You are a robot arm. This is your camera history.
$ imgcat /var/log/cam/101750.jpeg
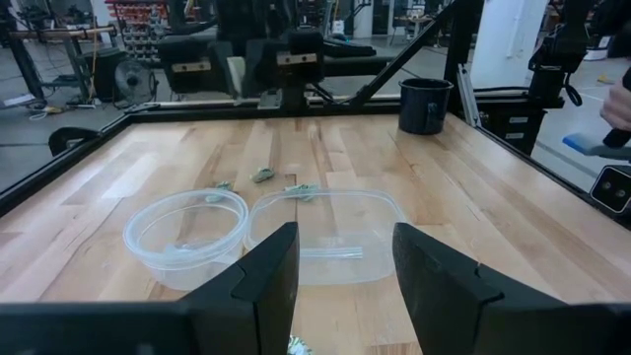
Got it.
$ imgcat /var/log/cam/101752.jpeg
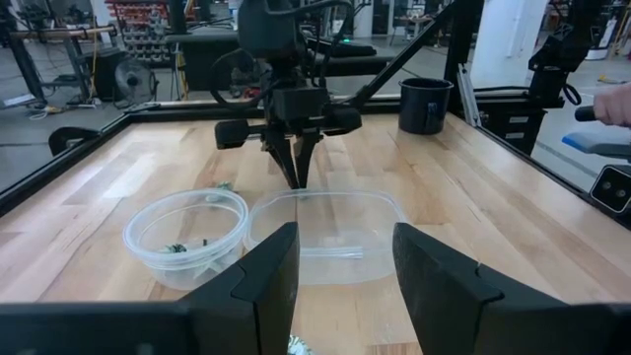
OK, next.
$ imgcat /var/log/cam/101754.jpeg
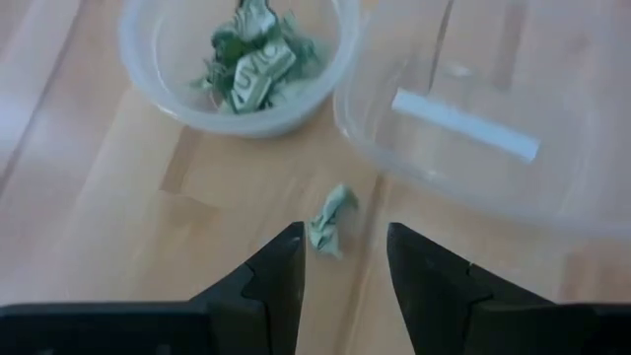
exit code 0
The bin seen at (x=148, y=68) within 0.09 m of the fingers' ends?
Nope
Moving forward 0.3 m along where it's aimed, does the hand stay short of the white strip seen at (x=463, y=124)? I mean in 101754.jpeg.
Nope
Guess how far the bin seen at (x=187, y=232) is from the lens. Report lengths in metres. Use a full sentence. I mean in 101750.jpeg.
Measured from the camera, the bin seen at (x=187, y=232) is 0.402 m away.
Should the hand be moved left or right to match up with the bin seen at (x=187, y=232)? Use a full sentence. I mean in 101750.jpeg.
Aligning the TCP with the bin seen at (x=187, y=232) requires a shift to the left.
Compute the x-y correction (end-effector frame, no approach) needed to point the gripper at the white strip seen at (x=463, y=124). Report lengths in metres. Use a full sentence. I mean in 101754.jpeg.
To face the white strip seen at (x=463, y=124) head-on, the hand should translate 0.090 m to the right and 0.017 m up.
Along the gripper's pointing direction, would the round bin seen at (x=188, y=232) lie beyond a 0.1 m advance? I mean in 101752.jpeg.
Yep
